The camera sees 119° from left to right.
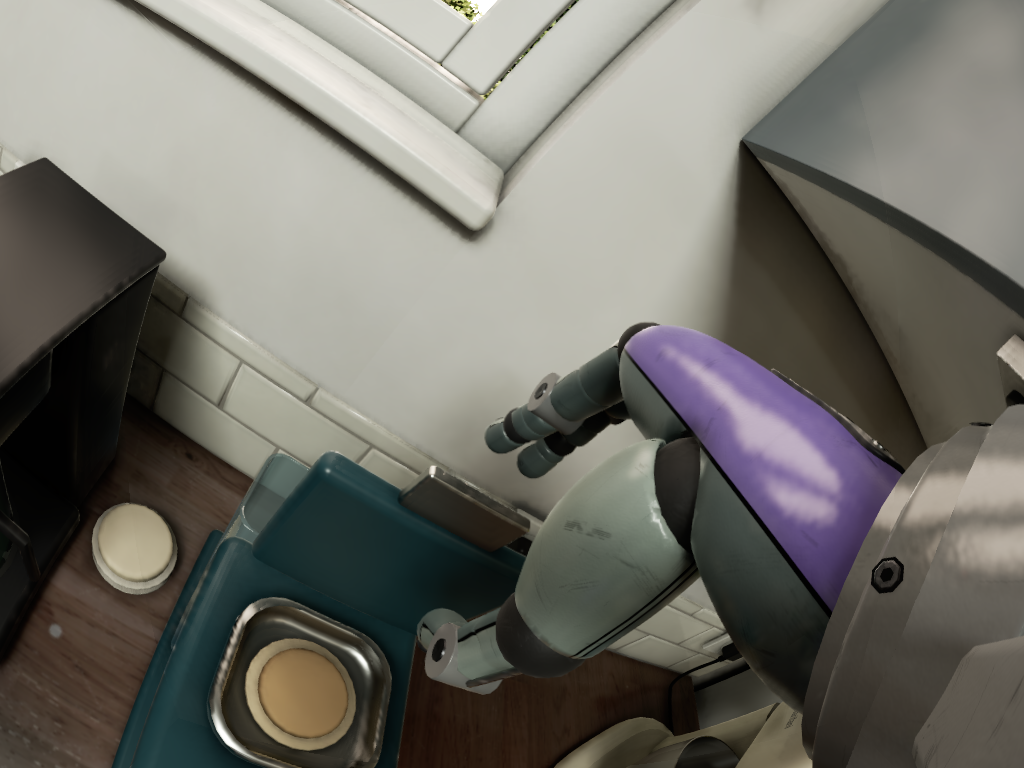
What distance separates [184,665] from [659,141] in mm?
433

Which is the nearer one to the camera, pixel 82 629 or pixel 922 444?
pixel 82 629

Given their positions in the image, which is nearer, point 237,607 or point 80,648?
point 237,607

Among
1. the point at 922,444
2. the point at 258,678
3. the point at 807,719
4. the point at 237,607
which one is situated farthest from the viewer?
the point at 922,444

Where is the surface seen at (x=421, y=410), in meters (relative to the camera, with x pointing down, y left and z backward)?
(0.024, 0.083, -0.445)

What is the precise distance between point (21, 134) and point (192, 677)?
51.9cm

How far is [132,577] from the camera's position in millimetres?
319

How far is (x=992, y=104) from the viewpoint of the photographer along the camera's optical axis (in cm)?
11.4

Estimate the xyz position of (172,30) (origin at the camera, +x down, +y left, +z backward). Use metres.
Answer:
(-0.269, 0.259, -0.244)

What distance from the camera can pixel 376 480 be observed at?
190 mm

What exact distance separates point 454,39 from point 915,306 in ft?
1.34

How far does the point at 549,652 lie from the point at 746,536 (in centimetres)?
5.1

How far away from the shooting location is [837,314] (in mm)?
370

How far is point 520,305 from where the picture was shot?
0.38m

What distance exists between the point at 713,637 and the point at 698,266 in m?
0.65

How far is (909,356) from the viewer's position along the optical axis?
29.2 centimetres

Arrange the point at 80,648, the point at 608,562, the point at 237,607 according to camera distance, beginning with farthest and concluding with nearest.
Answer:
1. the point at 80,648
2. the point at 237,607
3. the point at 608,562

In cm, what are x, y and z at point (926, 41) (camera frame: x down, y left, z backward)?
(-19.8, -24.0, -16.3)

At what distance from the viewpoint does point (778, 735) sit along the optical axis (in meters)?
0.38

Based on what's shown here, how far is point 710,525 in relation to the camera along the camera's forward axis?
67 mm

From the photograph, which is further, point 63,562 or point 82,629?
point 63,562

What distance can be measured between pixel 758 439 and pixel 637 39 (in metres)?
0.41

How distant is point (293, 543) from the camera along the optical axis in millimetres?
215
